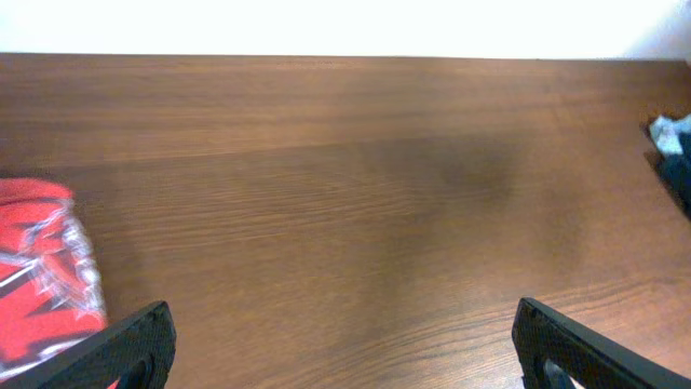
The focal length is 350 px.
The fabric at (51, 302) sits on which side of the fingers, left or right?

left

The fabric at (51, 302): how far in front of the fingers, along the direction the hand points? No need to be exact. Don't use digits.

twelve centimetres

